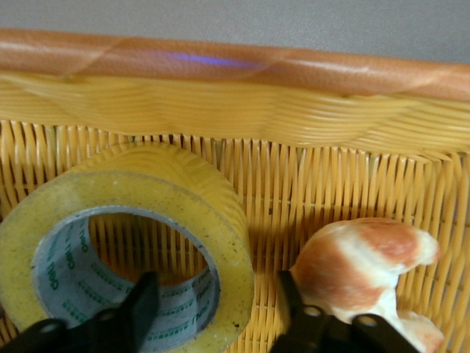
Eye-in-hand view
Query: Taking min over x of the image's centre point and the yellow basket @ (322, 137), which would be picked, the centre or the object?
[A] the object
[B] the centre
Result: B
Query: Sweeping right in the camera image, does the gripper travel away from or toward the tape @ (54, 275)?
[A] toward
[B] away from
Result: B
Query: If we cropped this photo down to only its right half, would the tape @ (54, 275) still be in it?
[A] yes
[B] no
Result: B
